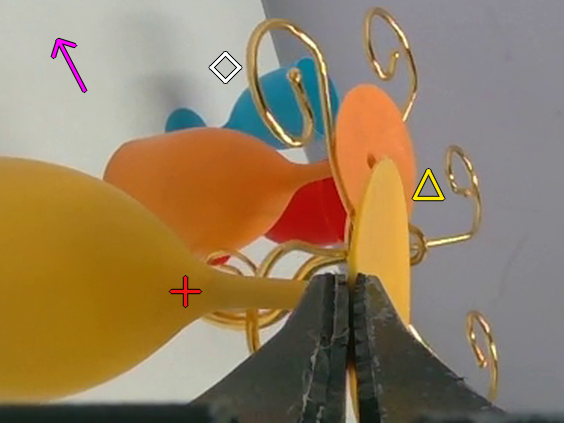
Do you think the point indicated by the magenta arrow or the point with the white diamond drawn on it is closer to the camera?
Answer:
the point indicated by the magenta arrow
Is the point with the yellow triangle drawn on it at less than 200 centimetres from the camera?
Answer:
yes
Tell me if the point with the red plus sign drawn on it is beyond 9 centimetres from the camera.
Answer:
yes
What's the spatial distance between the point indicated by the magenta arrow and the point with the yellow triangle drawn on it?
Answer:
~51.6 centimetres
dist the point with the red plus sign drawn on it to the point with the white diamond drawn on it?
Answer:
~65.6 centimetres
